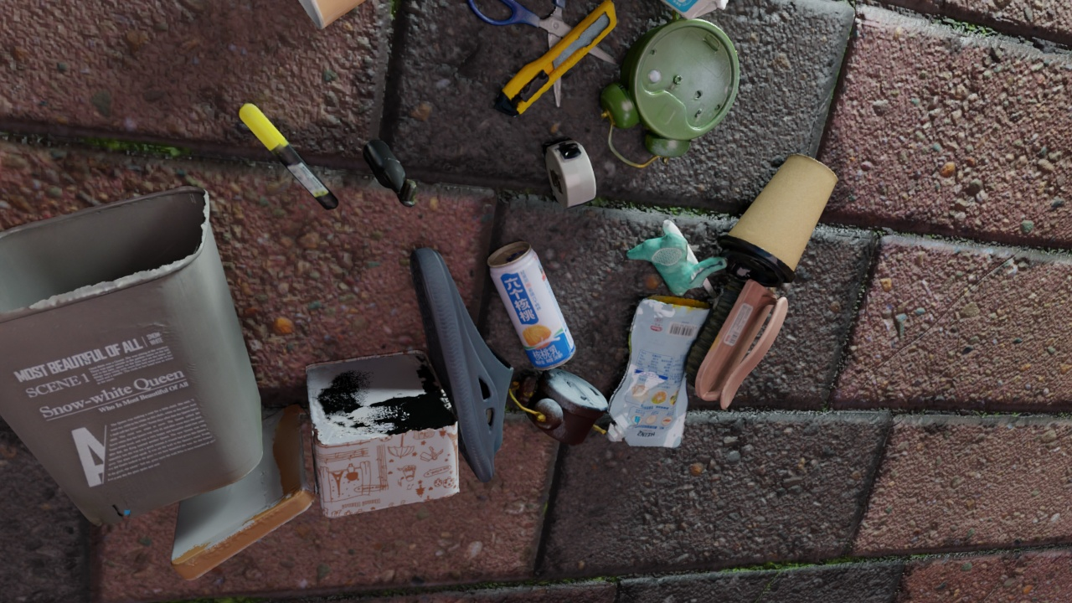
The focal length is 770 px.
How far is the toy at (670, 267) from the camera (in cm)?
86.5
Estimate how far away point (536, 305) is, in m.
0.795
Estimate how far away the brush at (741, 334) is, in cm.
87.6
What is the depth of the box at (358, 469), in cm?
73.6
